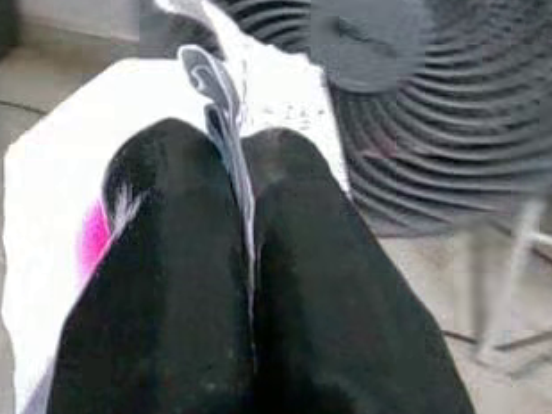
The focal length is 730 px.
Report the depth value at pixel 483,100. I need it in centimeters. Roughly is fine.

37 cm

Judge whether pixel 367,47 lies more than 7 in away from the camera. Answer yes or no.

yes

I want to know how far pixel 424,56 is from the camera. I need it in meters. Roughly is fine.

0.36 m

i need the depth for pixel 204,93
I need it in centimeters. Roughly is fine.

11 cm

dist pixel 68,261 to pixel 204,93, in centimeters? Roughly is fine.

3 cm

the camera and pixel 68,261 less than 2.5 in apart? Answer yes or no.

no

